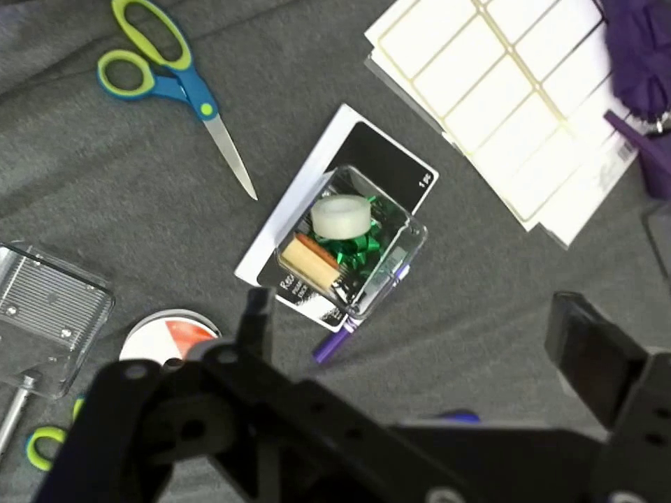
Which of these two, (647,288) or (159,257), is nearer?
(159,257)

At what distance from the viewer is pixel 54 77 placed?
0.434m

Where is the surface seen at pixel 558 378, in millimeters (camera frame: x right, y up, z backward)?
(267, -153, -622)

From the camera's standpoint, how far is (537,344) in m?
0.607

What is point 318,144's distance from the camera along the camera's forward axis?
19.34 inches

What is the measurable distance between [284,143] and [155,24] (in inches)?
5.90

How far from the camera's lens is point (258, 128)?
18.98 inches

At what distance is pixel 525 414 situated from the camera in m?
0.620

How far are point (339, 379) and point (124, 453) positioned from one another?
48.0 cm

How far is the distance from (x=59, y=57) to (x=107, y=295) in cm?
21.1

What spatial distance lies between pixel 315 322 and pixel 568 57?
0.384 m

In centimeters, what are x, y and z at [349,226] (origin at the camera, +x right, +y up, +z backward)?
(1.2, 2.1, -44.1)

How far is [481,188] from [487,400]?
24.9 centimetres

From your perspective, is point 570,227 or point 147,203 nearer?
point 147,203

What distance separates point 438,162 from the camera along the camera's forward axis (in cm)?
53.1

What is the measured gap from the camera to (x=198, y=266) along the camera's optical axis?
1.620 feet

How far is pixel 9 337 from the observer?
0.460 m

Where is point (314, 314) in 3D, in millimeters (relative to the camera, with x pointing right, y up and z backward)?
(-21, -63, -518)

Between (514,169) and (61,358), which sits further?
(514,169)

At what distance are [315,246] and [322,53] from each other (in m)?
0.187

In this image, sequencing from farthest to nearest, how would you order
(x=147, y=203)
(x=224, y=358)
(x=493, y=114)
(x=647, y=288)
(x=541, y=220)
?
1. (x=647, y=288)
2. (x=541, y=220)
3. (x=493, y=114)
4. (x=147, y=203)
5. (x=224, y=358)

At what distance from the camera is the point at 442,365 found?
57.9 cm

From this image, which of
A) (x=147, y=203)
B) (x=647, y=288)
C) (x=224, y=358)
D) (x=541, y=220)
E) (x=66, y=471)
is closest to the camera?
(x=66, y=471)
